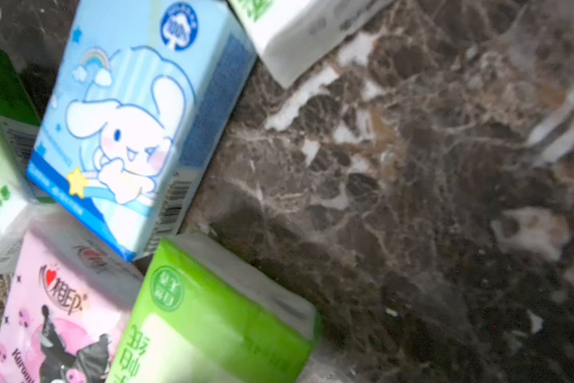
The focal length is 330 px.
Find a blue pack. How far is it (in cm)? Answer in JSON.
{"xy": [158, 59], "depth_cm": 8.8}
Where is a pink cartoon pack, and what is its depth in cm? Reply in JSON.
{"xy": [74, 285], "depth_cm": 10.5}
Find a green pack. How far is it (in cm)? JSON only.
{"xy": [219, 340], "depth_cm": 8.5}
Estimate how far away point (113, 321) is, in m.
0.10
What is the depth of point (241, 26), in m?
0.09
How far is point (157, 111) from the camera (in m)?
0.09
